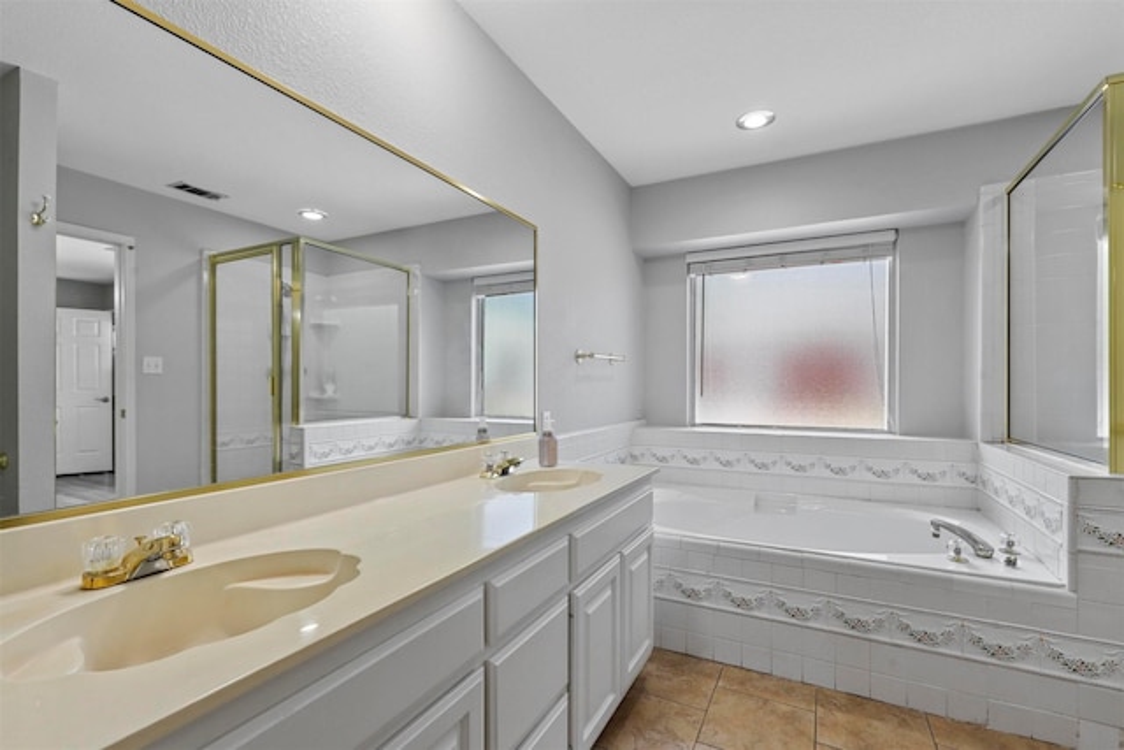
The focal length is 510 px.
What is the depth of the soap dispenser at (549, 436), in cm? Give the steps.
Endpoints: (548, 411), (548, 467)
Actual size: about 22.5 cm
Size in the image = 467 - 411 = 56 px
Depth = focal length * actual size / size in the image = 510 * 22.5 / 56 = 204.9 cm
